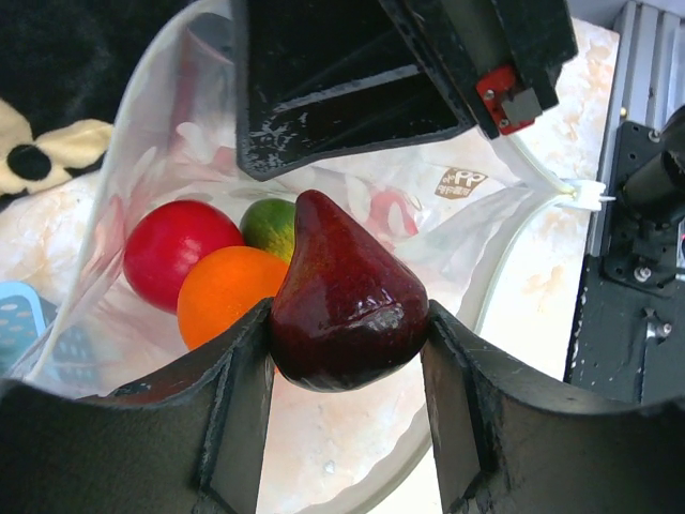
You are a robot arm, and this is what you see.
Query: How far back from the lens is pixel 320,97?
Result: Roughly 10.9 cm
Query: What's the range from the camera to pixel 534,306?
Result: Roughly 38.1 cm
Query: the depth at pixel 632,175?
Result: Roughly 42.1 cm
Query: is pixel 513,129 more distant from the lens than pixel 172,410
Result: Yes
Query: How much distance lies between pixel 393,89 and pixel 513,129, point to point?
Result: Roughly 3.4 cm
